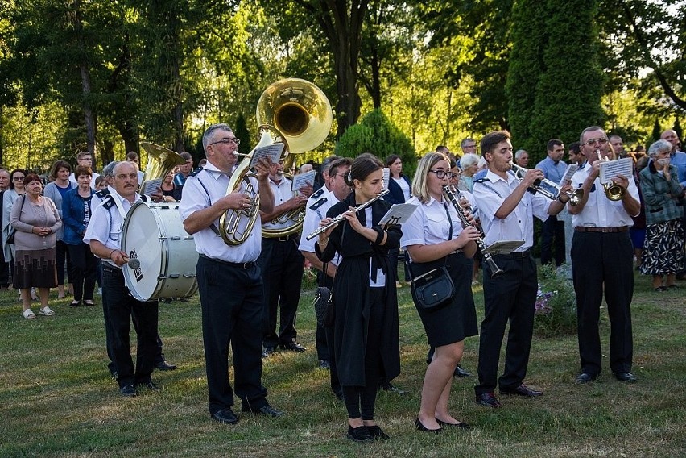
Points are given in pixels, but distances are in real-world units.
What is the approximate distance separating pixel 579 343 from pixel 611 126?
27180mm

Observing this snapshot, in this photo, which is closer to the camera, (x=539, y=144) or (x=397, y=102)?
(x=539, y=144)

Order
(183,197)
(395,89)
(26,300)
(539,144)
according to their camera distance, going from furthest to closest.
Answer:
(395,89) → (539,144) → (26,300) → (183,197)

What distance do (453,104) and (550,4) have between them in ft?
102

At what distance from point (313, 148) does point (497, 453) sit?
5.32 m

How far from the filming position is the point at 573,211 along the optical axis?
730 centimetres

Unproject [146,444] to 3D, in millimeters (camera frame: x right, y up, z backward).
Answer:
(-1376, -1505, -5969)

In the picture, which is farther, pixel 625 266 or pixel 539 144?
pixel 539 144

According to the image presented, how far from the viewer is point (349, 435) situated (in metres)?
5.89

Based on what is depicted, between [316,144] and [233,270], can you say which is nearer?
[233,270]

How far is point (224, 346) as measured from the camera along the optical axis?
6578mm

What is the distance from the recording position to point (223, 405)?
662 centimetres

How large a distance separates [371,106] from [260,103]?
111ft

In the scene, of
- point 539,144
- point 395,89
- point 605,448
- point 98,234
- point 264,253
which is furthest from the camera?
point 395,89

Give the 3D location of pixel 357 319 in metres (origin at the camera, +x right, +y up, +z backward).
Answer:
(0.10, -0.61, -5.77)

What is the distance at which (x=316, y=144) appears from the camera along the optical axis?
9938mm

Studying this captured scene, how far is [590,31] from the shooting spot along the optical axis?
15.4 meters

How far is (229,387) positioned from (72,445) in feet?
4.08

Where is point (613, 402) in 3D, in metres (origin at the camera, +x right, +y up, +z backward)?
(2.12, -1.35, -6.67)

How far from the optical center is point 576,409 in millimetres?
6527

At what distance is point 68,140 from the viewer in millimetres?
40281

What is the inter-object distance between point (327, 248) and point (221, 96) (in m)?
30.7

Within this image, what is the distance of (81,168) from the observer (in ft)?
42.6
